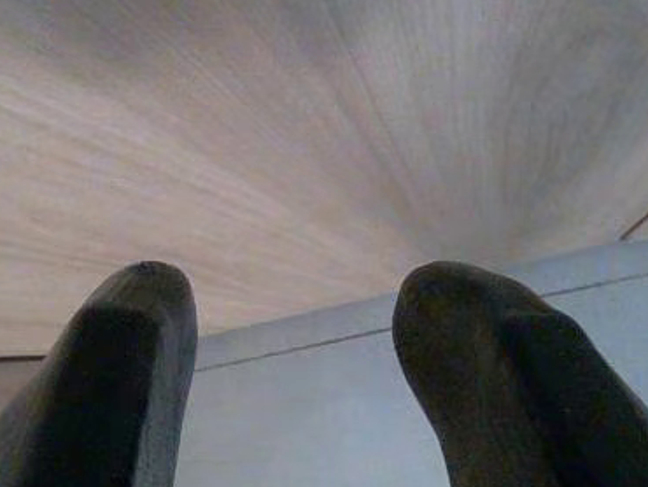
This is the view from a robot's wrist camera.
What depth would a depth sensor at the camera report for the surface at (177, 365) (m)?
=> 0.084
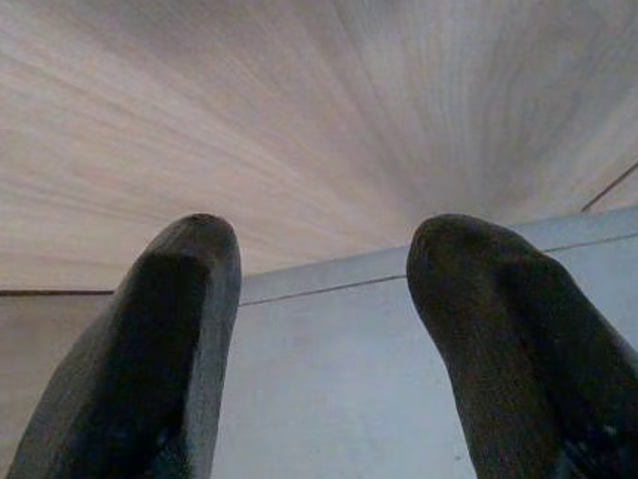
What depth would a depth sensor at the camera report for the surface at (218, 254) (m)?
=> 0.088
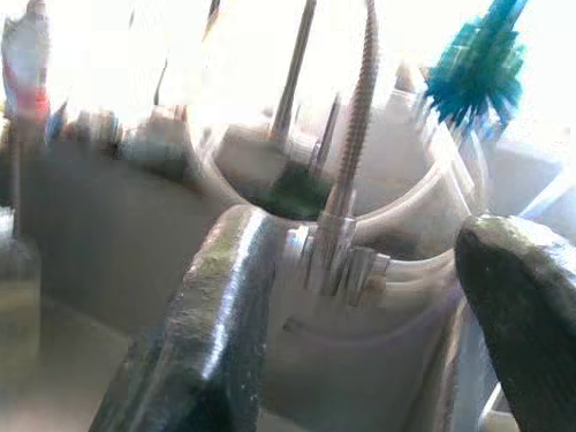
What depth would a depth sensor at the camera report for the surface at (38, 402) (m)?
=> 0.486
